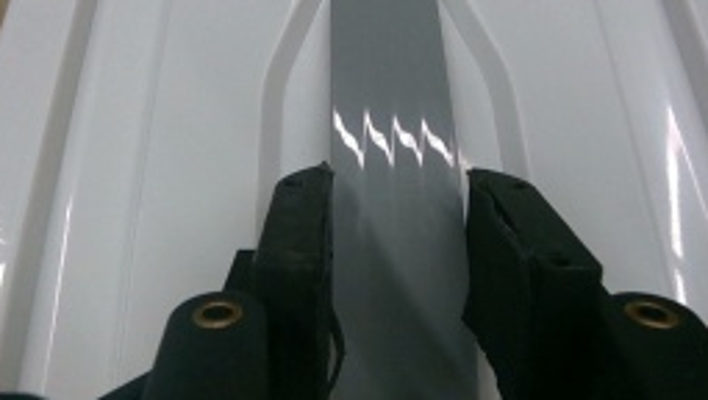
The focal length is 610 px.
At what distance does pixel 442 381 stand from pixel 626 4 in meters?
0.141

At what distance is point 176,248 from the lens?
0.150m

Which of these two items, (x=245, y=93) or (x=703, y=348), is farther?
(x=245, y=93)

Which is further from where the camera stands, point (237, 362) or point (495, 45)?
point (495, 45)

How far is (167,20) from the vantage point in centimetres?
17.9

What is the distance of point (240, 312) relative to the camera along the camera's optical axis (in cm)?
6.9

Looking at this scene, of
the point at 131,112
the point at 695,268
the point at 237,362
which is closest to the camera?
the point at 237,362

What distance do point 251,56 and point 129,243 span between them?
0.210 feet

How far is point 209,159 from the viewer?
16.3cm

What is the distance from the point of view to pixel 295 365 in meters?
0.077

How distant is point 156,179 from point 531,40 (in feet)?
0.375

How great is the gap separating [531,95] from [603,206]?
1.46 inches

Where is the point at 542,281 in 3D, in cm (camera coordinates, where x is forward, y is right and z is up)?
(7.4, 2.3, -1.0)

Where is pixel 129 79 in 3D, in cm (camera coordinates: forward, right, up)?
(17.1, -6.5, 3.5)

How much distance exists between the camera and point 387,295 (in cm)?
10.3

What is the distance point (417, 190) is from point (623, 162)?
0.076m

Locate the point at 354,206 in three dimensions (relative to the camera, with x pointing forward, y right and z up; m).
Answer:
(0.115, 0.000, -0.001)

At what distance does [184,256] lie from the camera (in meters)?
0.148

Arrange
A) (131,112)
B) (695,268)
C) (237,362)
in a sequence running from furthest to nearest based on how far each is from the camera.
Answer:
(131,112)
(695,268)
(237,362)

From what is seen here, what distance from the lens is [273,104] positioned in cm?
17.0

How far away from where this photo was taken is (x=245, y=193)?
0.159 metres

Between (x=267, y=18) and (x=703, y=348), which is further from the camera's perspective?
(x=267, y=18)
